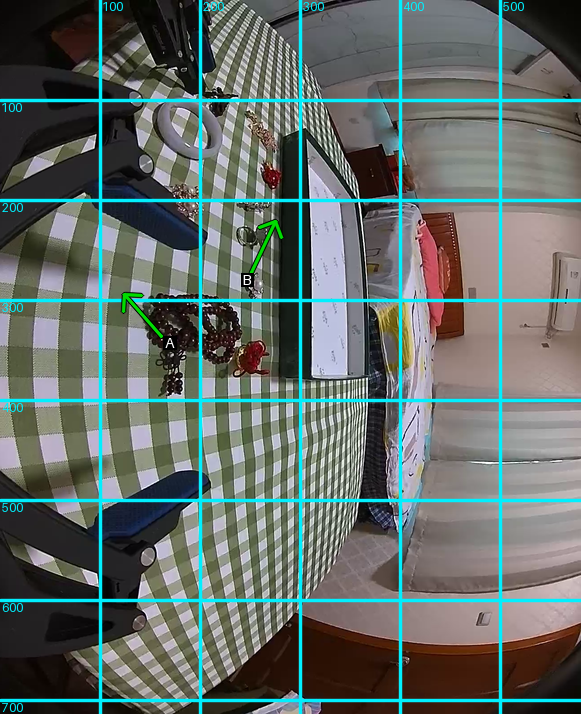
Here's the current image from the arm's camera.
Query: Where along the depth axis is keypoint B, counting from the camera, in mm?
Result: 269 mm
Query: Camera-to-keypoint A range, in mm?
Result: 136 mm
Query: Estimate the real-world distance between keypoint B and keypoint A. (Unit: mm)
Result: 193 mm
